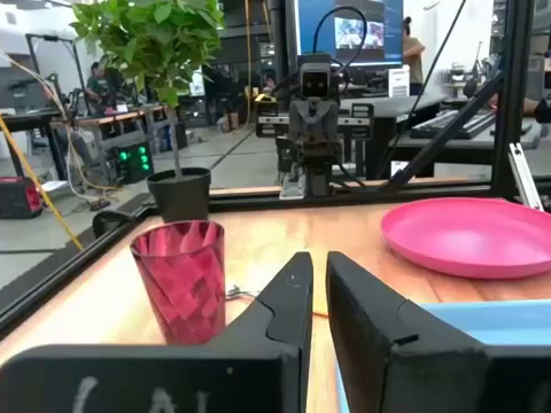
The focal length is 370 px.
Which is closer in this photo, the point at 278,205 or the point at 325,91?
the point at 325,91

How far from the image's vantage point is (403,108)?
42.35 inches

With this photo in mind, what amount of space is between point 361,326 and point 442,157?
976 millimetres

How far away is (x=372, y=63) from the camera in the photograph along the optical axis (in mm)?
1329

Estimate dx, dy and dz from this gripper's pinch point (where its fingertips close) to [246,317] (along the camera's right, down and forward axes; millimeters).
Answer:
(-19, 0, -42)

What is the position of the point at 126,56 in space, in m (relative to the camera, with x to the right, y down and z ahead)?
(-0.234, -0.236, 0.592)

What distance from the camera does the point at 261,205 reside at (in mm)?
772

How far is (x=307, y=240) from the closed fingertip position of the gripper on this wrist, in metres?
0.50

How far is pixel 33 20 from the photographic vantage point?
15.657 feet

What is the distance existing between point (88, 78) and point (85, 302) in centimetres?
517.0

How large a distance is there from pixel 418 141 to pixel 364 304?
1.00 metres

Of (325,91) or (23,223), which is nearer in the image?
(325,91)

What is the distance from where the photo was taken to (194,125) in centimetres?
618.2

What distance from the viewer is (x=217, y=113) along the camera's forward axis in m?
6.23

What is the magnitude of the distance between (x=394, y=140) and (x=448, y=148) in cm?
14.8

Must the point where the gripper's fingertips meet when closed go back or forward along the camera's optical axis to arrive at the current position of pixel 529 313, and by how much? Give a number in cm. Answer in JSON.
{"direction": "forward", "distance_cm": 24.7}

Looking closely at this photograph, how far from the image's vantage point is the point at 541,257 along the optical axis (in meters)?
0.47

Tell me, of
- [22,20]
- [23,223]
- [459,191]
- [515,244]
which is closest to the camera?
[515,244]

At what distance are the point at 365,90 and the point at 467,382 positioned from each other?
1.41 metres

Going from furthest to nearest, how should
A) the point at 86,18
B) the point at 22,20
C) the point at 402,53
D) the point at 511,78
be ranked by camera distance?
the point at 22,20
the point at 402,53
the point at 511,78
the point at 86,18

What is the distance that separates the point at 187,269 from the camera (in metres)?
0.33

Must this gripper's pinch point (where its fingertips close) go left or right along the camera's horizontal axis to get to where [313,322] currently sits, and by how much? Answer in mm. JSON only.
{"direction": "right", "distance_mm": 28}

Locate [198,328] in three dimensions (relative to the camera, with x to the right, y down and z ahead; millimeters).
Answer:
(-73, 116, 352)

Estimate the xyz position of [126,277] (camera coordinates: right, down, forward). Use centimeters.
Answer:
(-21.5, 10.2, 54.2)

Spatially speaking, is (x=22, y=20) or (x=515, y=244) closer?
(x=515, y=244)

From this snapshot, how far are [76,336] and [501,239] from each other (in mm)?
583

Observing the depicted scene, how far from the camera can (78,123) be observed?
4252mm
